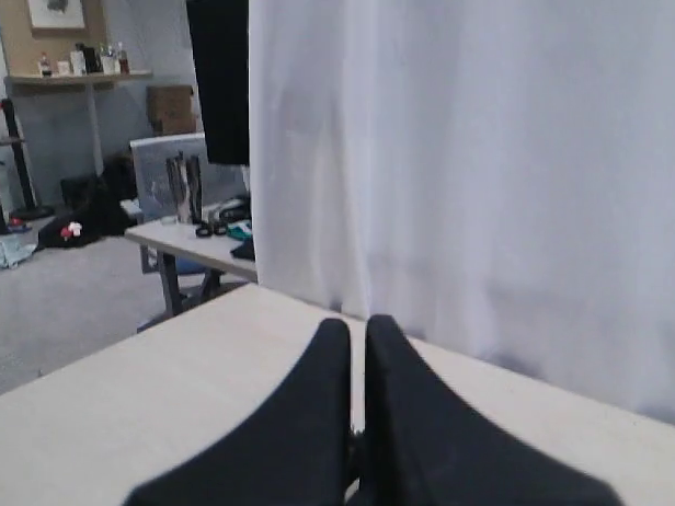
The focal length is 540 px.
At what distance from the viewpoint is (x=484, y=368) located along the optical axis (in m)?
0.775

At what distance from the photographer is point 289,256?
96.9 centimetres

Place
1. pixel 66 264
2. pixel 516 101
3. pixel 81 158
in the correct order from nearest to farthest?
pixel 516 101
pixel 66 264
pixel 81 158

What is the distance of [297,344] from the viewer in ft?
2.745

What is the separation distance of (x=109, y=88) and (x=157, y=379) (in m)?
4.766

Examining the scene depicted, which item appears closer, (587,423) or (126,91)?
(587,423)

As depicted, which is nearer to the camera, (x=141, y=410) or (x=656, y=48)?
(x=656, y=48)

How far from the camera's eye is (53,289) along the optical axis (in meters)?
2.971

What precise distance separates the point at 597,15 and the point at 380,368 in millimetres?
610

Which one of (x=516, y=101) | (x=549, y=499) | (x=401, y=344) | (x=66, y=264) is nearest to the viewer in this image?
(x=549, y=499)

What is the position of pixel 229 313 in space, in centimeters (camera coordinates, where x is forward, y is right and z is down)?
(93.4, -18.5, 10.4)

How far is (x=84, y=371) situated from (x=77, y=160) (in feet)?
14.737

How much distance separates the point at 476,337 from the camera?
2.580 ft

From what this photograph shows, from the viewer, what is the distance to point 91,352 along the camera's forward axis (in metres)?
2.335

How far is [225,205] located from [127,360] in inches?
32.81

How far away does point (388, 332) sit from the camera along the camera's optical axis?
10.7 centimetres

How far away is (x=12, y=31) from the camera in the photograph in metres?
4.113

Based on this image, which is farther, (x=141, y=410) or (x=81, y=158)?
(x=81, y=158)

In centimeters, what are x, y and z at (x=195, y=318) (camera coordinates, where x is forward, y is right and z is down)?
(92.3, -24.0, 11.0)

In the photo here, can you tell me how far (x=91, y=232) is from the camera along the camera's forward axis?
3.845m

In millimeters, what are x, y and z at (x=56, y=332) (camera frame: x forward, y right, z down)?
(2510, -1285, 362)

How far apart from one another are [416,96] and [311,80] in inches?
6.58

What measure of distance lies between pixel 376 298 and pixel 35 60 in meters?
4.516
